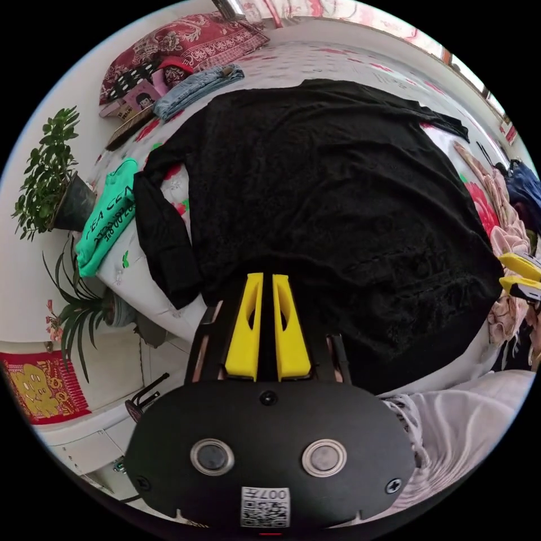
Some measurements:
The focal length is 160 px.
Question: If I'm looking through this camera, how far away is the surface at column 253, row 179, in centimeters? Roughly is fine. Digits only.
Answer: 22

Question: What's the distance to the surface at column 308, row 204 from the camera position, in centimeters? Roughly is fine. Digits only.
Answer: 20

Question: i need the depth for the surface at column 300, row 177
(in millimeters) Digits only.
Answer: 209

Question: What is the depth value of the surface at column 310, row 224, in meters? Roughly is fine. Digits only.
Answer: 0.20

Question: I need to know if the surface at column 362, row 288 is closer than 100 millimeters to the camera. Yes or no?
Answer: No.

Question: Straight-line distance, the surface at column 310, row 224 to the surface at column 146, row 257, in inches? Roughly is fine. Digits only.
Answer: 10

